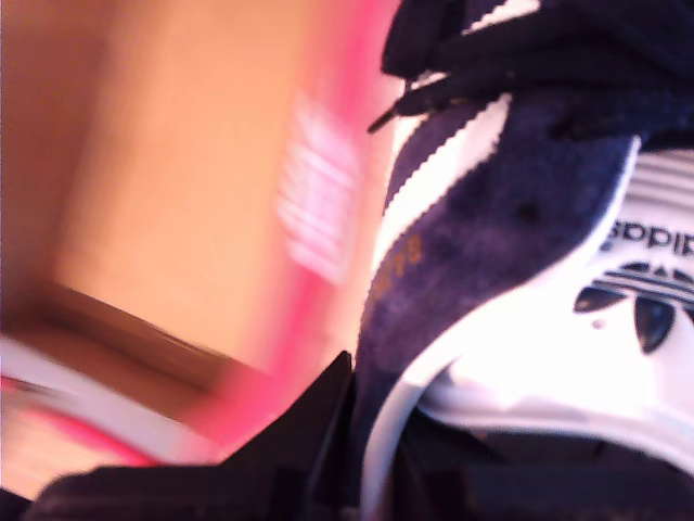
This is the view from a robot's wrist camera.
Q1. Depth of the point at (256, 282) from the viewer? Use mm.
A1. The camera is separated from the point at (256, 282) by 360 mm.

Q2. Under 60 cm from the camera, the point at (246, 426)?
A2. yep

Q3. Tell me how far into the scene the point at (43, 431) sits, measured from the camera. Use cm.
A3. The z-distance from the camera to the point at (43, 431) is 38.1 cm.

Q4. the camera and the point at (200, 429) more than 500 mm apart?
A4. nope

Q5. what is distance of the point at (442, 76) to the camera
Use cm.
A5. Measured from the camera, the point at (442, 76) is 9.0 cm away.

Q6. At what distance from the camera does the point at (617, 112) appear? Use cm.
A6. The point at (617, 112) is at a depth of 7.5 cm.

